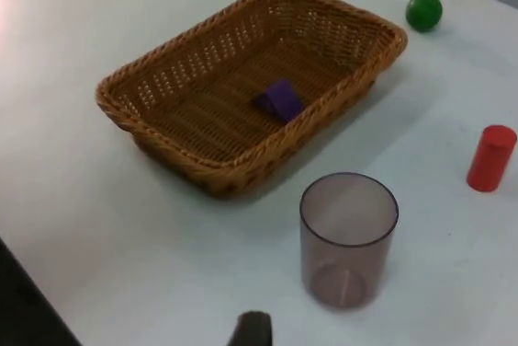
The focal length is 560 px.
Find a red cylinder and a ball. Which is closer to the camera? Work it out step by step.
Red cylinder: at (498, 140), depth ≈ 48.2 cm
Ball: at (424, 8), depth ≈ 68.6 cm
Depths: 48.2 < 68.6
Closer: red cylinder
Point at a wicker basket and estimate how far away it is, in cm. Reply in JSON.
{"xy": [182, 98], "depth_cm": 61.6}
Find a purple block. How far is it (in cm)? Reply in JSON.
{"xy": [279, 100], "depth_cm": 57.6}
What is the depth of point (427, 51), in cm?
68.1
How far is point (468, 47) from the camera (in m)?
0.684
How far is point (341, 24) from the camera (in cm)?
63.9
